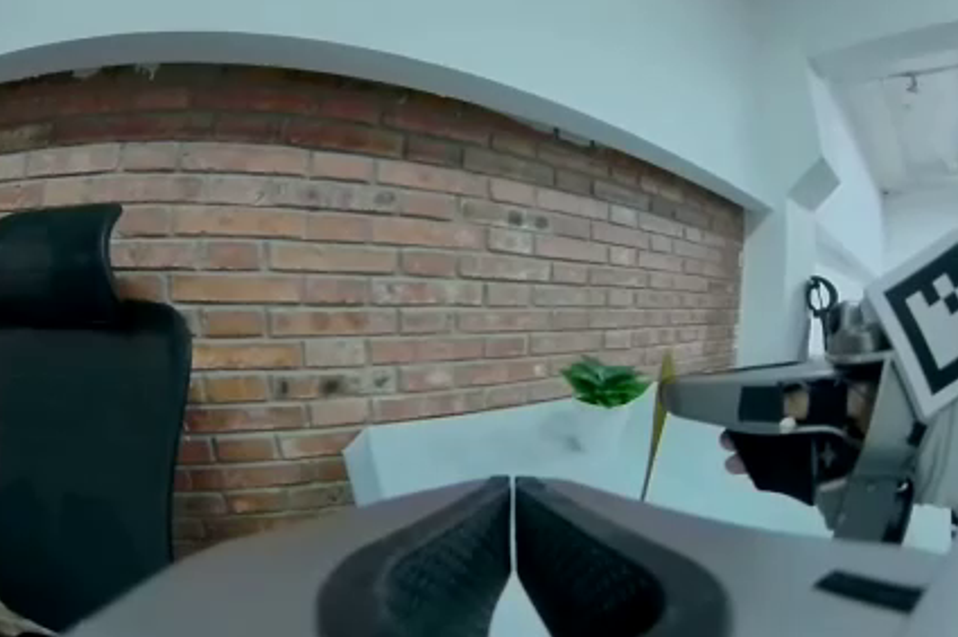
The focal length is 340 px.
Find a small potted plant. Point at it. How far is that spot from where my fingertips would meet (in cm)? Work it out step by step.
Where the fingertips would meet: pixel (542, 466), depth ≈ 11.0 cm
Small potted plant: pixel (604, 389), depth ≈ 55.6 cm
Ahead = object depth - fingertip depth = 55.6 - 11.0 = 44.6 cm
Right of the fingertips ≈ 13.5 cm
Down from the fingertips ≈ 8.0 cm
Total distance = √(ahead² + right² + down²) = √(44.6² + 13.5² + 8.0²) = 47.3 cm
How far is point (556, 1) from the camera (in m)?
0.611
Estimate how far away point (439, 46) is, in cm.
50.0
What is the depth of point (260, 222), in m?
0.503
